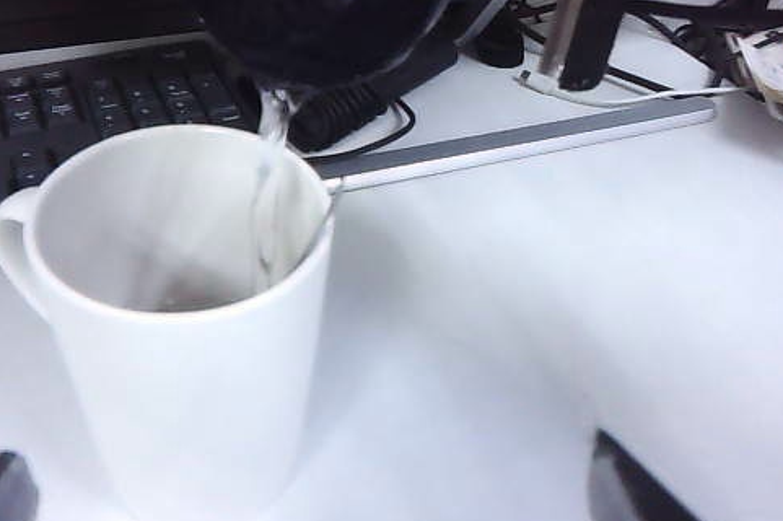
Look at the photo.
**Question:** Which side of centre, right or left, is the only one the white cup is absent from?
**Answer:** Right

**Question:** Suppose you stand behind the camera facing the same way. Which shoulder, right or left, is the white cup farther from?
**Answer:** Right

